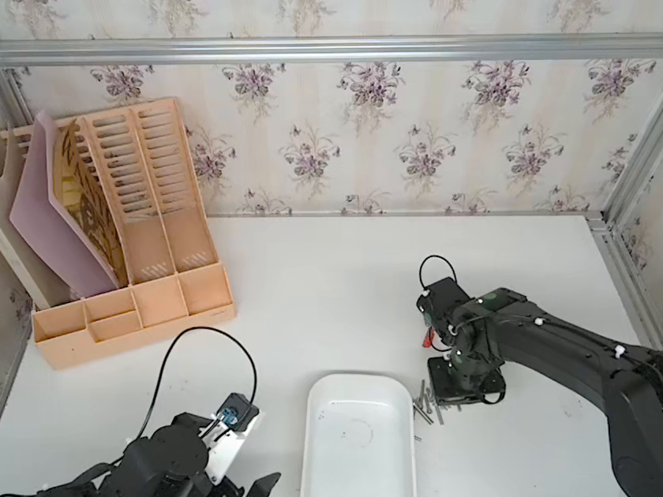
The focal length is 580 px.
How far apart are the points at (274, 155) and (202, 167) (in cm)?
15.0
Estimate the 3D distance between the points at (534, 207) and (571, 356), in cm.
77.5
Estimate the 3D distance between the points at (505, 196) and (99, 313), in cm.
85.4
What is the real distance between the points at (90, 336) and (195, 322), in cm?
17.5
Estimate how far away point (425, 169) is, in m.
1.20
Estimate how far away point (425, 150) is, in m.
1.16
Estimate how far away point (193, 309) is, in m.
1.04
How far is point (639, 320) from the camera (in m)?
1.09
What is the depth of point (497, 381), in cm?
83.0
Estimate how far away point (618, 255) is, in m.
1.22
